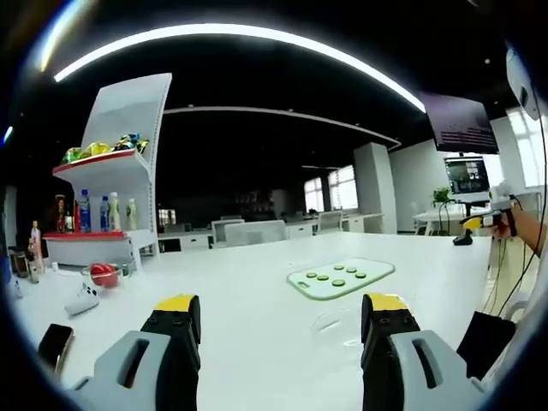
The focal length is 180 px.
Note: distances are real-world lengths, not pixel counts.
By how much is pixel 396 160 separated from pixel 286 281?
219.78 inches

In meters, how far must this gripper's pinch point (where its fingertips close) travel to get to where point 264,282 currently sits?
0.39

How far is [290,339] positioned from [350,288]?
20.0cm

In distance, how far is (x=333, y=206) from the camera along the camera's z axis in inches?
221.11

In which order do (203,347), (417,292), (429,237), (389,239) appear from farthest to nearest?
(389,239) > (429,237) > (417,292) > (203,347)

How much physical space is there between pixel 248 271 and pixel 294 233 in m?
2.20

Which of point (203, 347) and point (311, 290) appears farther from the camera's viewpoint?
point (311, 290)

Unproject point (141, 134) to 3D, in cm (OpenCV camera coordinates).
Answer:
(-88.4, -47.5, 84.2)

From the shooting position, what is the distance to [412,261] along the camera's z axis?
1.444 ft

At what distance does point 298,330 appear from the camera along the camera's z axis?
240mm

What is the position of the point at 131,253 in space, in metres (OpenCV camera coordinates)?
(-0.608, 0.185, 0.543)

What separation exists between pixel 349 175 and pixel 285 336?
552.8cm

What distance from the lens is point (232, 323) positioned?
0.27 metres

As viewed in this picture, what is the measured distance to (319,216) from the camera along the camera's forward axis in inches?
109.55

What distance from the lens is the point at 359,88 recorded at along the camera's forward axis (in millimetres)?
2415

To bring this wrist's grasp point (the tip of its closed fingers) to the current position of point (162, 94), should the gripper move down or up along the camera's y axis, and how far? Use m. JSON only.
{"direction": "up", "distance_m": 0.863}

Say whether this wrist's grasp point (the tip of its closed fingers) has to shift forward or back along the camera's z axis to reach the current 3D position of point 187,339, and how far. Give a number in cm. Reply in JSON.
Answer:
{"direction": "back", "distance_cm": 6.7}

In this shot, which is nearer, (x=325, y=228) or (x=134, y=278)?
(x=134, y=278)

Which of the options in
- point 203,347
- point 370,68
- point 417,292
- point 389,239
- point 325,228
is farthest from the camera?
point 325,228

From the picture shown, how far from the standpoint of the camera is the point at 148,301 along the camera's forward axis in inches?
12.24

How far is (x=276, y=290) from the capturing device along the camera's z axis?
413mm

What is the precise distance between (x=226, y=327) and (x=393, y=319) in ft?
0.93

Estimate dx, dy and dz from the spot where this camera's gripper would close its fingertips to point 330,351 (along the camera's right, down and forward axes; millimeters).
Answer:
(70, 137, 52)

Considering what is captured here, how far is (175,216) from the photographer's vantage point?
11.620 ft

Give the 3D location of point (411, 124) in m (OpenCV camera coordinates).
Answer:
(3.297, -2.102, 3.265)

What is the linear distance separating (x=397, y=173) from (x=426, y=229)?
3.48 meters

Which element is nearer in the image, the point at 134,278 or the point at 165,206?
the point at 134,278
